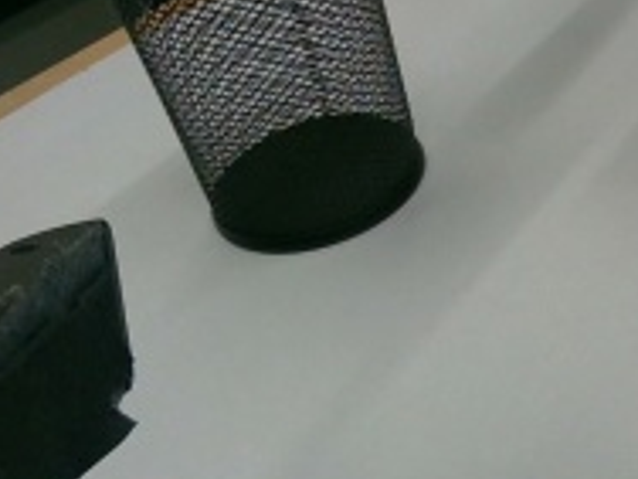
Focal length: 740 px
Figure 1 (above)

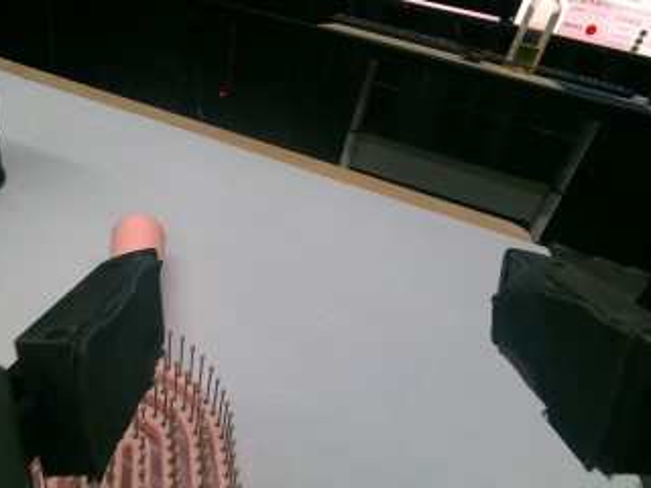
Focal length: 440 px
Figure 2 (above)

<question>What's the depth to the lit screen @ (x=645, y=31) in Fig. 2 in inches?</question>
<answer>About 53.4 inches</answer>
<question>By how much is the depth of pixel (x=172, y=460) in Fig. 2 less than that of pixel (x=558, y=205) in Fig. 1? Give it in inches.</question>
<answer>3.2 inches</answer>
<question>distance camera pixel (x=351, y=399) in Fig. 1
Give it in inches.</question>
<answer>About 7.8 inches</answer>
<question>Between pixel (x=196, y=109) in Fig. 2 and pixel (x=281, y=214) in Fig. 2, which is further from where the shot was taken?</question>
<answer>Pixel (x=196, y=109) in Fig. 2</answer>
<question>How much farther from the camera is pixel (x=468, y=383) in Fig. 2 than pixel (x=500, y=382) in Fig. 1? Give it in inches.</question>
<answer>2.2 inches</answer>
